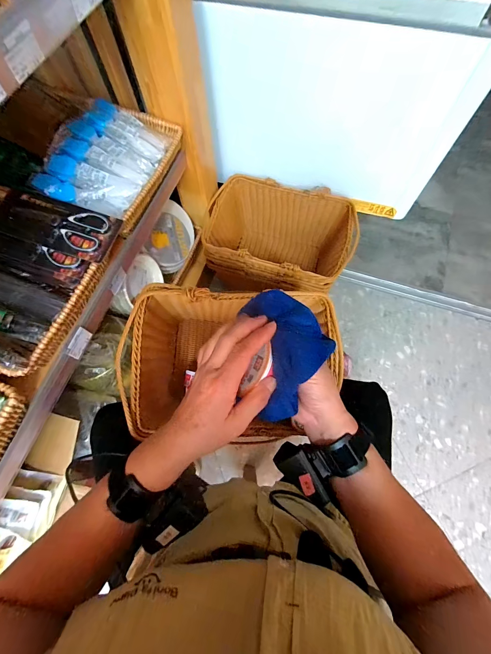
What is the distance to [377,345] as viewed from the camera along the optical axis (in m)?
1.181

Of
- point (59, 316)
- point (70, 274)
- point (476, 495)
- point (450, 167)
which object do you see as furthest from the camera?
point (450, 167)

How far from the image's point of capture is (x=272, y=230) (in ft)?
4.036

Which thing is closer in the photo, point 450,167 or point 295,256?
point 295,256

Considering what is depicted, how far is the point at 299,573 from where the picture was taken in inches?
8.57

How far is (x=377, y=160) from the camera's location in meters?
0.955

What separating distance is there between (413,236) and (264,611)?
158.3 cm

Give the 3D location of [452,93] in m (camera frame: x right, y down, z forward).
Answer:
(0.514, -0.582, 0.720)

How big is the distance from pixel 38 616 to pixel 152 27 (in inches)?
35.13

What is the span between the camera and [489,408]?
3.617ft

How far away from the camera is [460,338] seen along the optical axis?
1194mm

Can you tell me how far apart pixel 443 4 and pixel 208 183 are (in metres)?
0.670

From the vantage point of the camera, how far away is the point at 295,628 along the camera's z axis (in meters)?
0.185

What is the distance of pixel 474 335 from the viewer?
3.955 ft

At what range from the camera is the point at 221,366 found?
0.907ft

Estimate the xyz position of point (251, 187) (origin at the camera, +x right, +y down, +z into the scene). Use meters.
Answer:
(0.023, -0.526, 1.089)

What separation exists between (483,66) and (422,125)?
16.7cm

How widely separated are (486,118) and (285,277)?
6.104 feet

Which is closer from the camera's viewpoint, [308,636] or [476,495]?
[308,636]

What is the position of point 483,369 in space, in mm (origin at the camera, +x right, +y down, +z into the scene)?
(947, 167, 1152)

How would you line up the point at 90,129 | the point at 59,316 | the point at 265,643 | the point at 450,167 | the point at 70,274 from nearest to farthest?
the point at 265,643 < the point at 59,316 < the point at 70,274 < the point at 90,129 < the point at 450,167

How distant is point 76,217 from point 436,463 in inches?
51.06

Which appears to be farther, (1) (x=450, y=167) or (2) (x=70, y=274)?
(1) (x=450, y=167)
